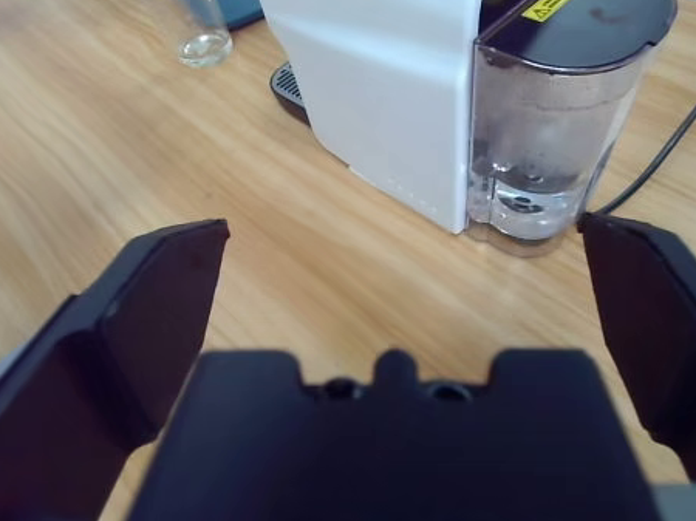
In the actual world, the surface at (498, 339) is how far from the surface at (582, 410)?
270mm
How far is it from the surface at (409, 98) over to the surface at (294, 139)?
195mm
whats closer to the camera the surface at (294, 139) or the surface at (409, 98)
the surface at (409, 98)
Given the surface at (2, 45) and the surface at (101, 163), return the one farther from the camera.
the surface at (2, 45)
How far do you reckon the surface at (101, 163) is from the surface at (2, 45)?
338mm
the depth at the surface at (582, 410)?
50mm
